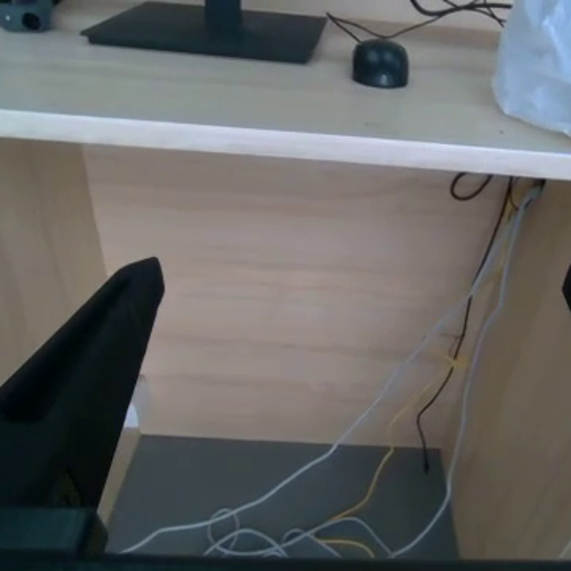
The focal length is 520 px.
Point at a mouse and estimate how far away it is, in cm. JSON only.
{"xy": [381, 72], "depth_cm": 45.5}
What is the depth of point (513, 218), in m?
0.868
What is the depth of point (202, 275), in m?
0.973
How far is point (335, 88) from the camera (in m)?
0.448
